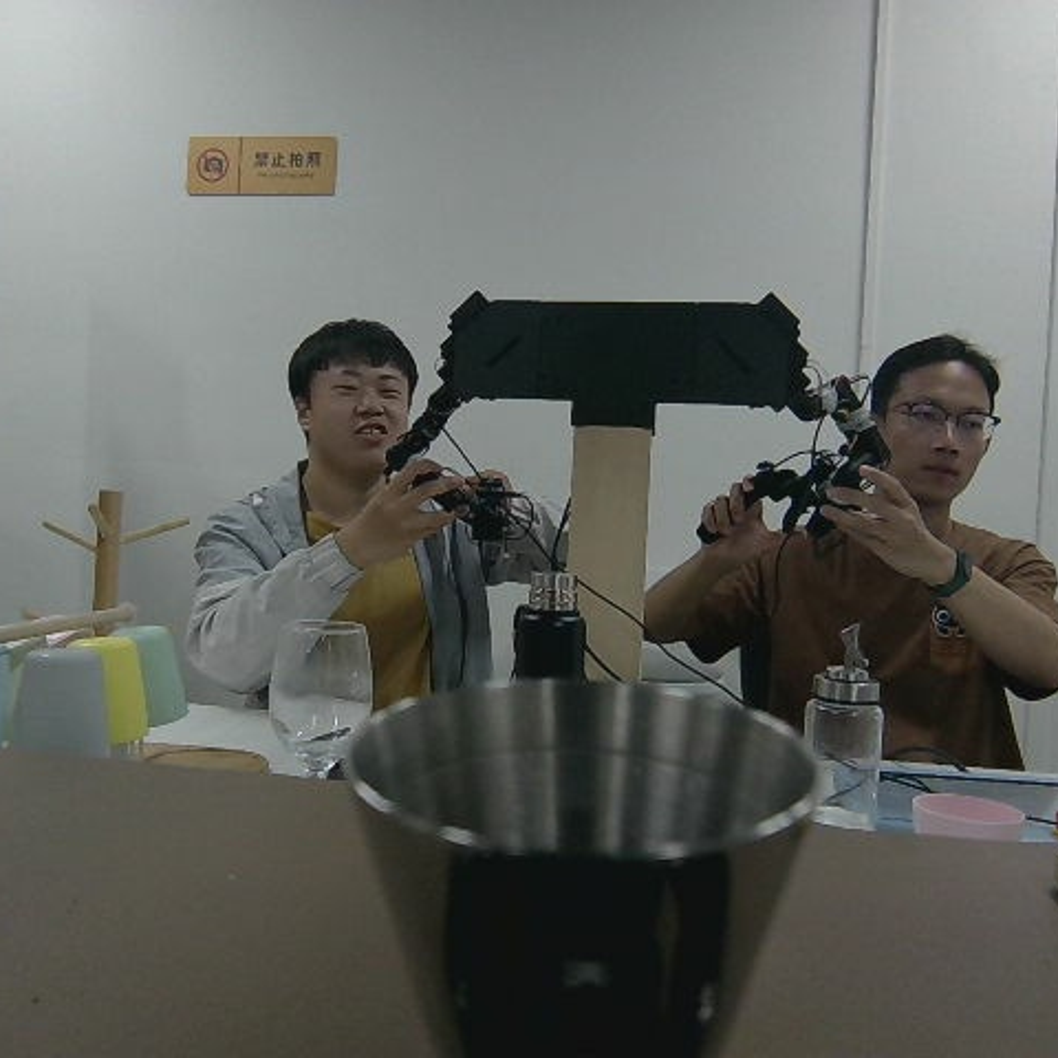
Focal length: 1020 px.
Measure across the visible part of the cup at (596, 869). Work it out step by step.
Physical size ≈ 9.9 cm
Opposite edges: (378, 869), (787, 869)
Apparent size = 787 - 378 = 409 px
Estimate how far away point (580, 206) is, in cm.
257.0
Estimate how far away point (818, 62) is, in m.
2.495
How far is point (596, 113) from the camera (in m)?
2.562
